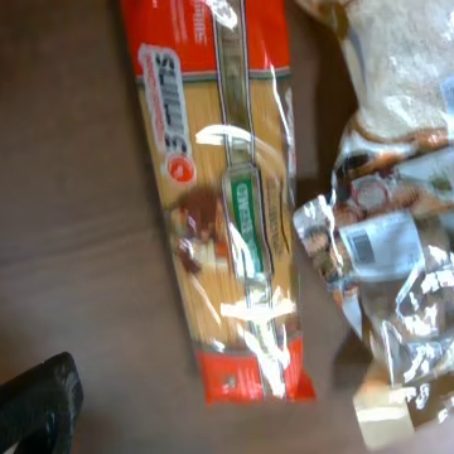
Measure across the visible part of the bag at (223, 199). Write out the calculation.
Physical size ≈ 8.1 cm
Edges: (161, 204), (291, 194)
Apparent size = √((291 − 161)² + (204 − 194)²) = 130 px
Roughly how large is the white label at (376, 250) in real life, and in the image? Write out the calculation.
Physical size ≈ 4.7 cm
Edges: (351, 258), (419, 238)
Apparent size = √((419 − 351)² + (258 − 238)²) = 71 px
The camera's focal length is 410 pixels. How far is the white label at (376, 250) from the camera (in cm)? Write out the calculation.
Distance = focal length × physical size / apparent size = 410 × 4.7 / 71 = 27.1 cm
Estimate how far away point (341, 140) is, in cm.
26.5
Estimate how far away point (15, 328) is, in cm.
31.7
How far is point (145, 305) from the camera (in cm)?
31.4
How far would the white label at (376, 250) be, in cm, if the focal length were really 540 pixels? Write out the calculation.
Distance = focal length × physical size / apparent size = 540 × 4.7 / 71 = 35.7 cm
